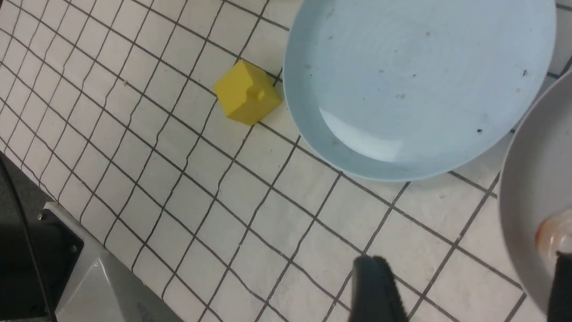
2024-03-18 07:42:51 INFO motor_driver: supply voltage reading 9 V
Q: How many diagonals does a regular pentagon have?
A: Five diagonals
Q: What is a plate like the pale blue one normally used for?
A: It is normally used for serving or holding food.
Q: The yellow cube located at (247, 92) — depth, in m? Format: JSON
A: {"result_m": 0.381}
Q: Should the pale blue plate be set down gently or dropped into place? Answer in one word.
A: Gently
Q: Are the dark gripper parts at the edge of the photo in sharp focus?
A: No, the dark parts at the bottom edge look blurry.
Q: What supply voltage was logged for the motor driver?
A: 9 V
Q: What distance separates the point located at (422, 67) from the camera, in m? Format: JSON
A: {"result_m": 0.342}
